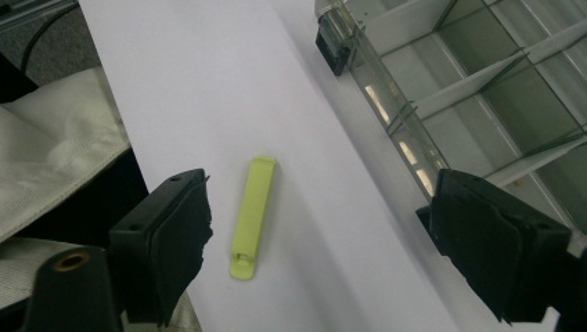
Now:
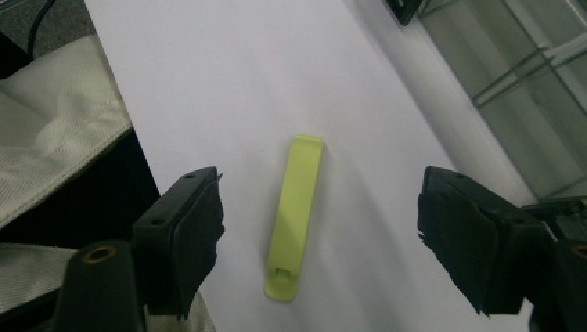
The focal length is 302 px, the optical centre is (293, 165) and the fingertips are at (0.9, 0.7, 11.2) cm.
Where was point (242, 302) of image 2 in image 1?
[213, 281]
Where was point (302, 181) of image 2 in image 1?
[258, 190]
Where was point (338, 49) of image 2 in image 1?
[290, 91]
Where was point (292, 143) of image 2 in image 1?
[253, 161]
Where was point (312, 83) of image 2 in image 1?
[269, 117]
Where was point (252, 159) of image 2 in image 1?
[223, 174]
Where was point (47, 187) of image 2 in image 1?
[64, 194]
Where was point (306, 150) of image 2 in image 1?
[262, 166]
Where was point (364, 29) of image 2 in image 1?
[310, 77]
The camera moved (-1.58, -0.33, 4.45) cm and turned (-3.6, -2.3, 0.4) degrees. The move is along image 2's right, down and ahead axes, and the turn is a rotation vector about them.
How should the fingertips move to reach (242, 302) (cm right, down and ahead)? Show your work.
In image 1: (213, 281)
Lens distortion: small
Without the rotation = (213, 281) rotated by (3.6, 2.3, -0.4) degrees = (228, 259)
Parallax in y = 259 - 302 = -43 px
Pixels from centre = 259 - 165 = 94 px
Depth = (focal length * move down - pixels from centre * move ahead) / parallax = (302 * (-0.33) - 94 * 4.45) / (-43) = (-99.66 - 418.3) / (-43) = -517.96 / (-43) = 12.0 cm
Right of the camera = (x - centre x) * depth / focal length = (242 - 293) * 12.0 / 302 = -2.0 cm
Down from the camera = (y - centre y) * depth / focal length = (302 - 165) * 12.0 / 302 = 5.4 cm
From the fingertips = (right, down, depth) - fingertips = (-2.0, 5.4, 12.0) - (0.9, 0.7, 11.2) = (-2.9, 4.7, 0.8) cm
Between the fingers? no
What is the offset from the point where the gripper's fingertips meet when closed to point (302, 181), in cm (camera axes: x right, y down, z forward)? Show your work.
In image 1: (258, 190)
Lens distortion: small
Without the rotation = (258, 190) rotated by (3.6, 2.3, -0.4) degrees = (270, 171)
Parallax in x = 270 - 302 = -32 px
Pixels from centre = 270 - 293 = -23 px
Depth = (focal length * move right - pixels from centre * move ahead) / parallax = (302 * (-1.58) - (-23) * 4.45) / (-32) = (-477.16 - (-102.35)) / (-32) = -374.81 / (-32) = 11.7 cm
Right of the camera = (x - centre x) * depth / focal length = (302 - 293) * 11.7 / 302 = 0.3 cm
Down from the camera = (y - centre y) * depth / focal length = (181 - 165) * 11.7 / 302 = 0.6 cm
From the fingertips = (right, down, depth) - fingertips = (0.3, 0.6, 11.7) - (0.9, 0.7, 11.2) = (-0.6, -0.1, 0.5) cm
Between the fingers? yes
